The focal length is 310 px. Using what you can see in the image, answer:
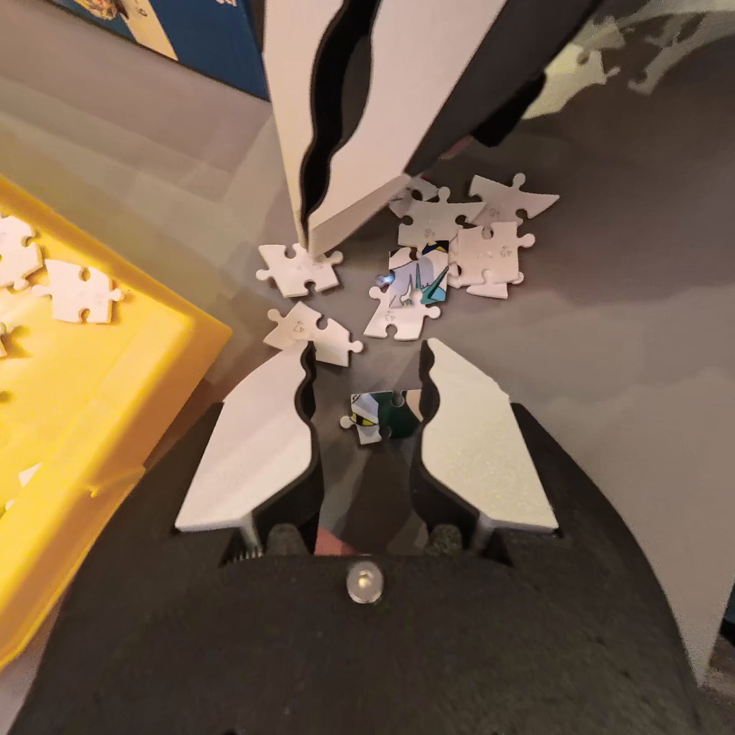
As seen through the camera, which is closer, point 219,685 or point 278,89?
point 219,685

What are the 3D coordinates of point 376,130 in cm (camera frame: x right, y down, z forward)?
(0.3, -6.7, 8.8)

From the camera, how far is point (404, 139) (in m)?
0.086

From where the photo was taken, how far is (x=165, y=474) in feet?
0.231

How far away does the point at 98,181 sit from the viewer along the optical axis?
0.150m

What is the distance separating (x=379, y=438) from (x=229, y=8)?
0.178 meters

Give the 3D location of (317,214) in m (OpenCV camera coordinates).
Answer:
(-0.019, -0.057, 0.115)

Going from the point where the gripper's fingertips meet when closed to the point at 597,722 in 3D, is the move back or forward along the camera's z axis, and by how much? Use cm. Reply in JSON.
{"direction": "back", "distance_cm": 10.6}

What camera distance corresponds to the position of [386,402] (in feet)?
0.455

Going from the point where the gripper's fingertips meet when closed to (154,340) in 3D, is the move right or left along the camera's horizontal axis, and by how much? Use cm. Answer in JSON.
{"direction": "left", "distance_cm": 6.5}

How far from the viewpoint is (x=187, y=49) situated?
5.57 inches

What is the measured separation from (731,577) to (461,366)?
6.52 inches

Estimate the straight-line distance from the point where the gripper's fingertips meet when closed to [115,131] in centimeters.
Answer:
16.3

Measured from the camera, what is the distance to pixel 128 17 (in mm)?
139

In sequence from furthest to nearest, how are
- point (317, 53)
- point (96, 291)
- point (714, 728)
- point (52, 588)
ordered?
point (714, 728), point (96, 291), point (52, 588), point (317, 53)

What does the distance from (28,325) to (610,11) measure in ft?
1.059

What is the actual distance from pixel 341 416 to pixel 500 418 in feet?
0.252

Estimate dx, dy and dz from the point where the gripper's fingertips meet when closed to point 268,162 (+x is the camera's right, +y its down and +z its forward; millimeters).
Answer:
(-49, -90, 8)

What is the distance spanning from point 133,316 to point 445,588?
16.4cm

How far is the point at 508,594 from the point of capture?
0.155 ft

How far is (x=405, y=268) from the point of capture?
14.3 cm

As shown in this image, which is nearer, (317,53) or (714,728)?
(317,53)

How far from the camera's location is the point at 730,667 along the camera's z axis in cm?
82.1

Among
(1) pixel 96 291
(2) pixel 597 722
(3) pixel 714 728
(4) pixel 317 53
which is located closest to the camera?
(2) pixel 597 722

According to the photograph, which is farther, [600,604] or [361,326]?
[361,326]

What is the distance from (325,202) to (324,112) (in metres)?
0.025

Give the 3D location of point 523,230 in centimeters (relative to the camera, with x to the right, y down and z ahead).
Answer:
(7.5, -6.6, 14.9)
